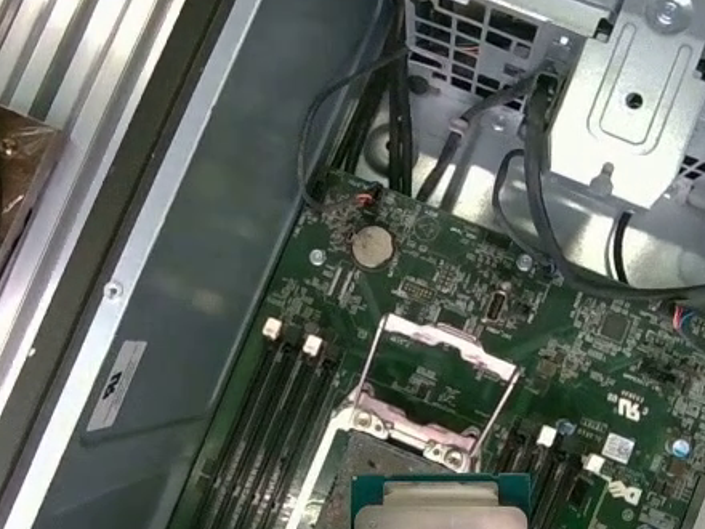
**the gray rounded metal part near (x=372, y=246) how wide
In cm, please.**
2 cm.

